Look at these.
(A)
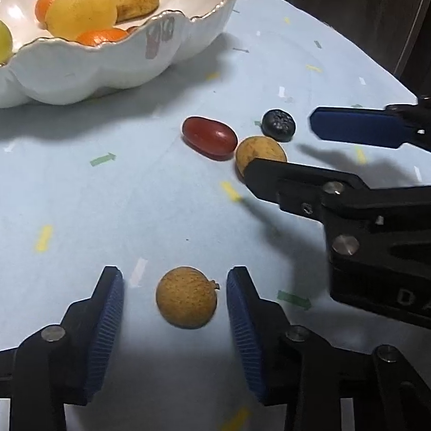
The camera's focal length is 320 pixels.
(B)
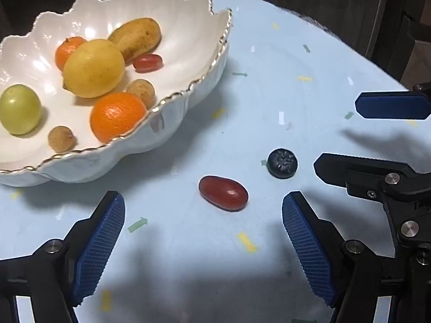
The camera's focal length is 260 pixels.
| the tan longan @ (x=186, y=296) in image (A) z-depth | 4 inches. |
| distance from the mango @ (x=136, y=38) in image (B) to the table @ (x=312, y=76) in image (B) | 7 inches. |
